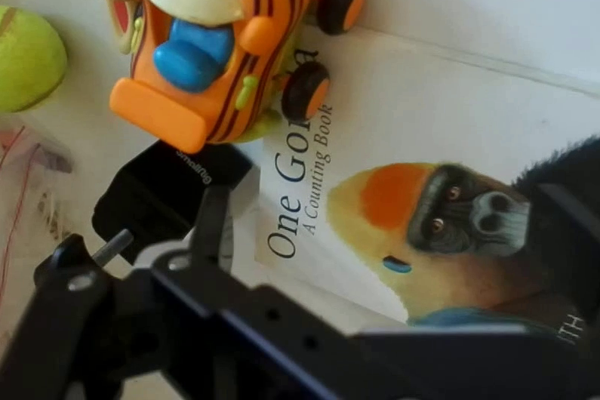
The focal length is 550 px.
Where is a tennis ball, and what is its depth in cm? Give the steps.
Pixel: (6, 55)
Edge pixels: (7, 7), (7, 112)
Apparent size = 112 - 7 = 105 px
Real size ≈ 6.2 cm
Distance = focal length × real size / apparent size = 550 × 6.2 / 105 = 32.5 cm
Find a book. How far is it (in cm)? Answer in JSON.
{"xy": [398, 178], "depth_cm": 27.7}
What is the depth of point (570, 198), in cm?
14.3
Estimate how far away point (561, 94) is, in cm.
22.6
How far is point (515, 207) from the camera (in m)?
0.255
